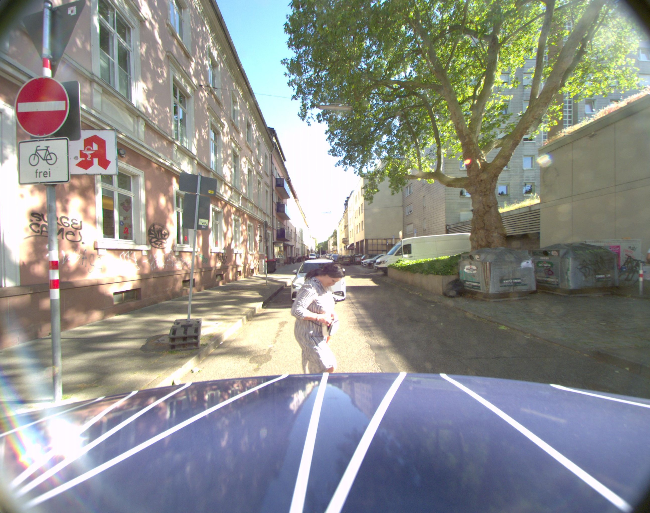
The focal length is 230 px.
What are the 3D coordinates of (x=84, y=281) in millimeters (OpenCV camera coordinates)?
(-4891, 457, 4611)

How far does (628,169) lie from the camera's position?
945 centimetres

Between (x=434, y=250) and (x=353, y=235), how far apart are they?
105 feet

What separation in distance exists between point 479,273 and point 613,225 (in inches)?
331

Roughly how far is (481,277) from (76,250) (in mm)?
10056

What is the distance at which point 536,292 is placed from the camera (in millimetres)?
6861

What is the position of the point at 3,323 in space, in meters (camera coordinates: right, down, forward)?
(-4.80, 0.95, 3.40)

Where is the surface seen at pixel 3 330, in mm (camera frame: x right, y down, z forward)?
(-4778, 1062, 3383)

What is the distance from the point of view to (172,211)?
7324mm

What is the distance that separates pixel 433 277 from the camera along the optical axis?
28.9 ft

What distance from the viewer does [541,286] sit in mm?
7773

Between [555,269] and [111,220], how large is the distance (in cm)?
1252

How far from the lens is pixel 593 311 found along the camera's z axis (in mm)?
5903

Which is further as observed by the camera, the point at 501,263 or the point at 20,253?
the point at 501,263

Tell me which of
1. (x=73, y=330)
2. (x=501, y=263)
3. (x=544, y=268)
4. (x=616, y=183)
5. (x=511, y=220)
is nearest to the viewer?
(x=73, y=330)

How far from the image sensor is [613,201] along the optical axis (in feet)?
32.5

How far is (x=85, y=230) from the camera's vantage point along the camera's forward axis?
15.2ft

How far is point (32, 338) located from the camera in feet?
12.1

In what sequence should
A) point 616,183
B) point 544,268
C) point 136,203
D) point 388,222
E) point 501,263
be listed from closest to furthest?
point 136,203
point 501,263
point 544,268
point 616,183
point 388,222

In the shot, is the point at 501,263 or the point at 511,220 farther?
the point at 511,220

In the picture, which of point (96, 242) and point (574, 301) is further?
point (574, 301)

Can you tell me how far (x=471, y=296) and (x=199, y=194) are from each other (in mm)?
8577

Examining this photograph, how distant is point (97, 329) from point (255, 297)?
4.38 metres
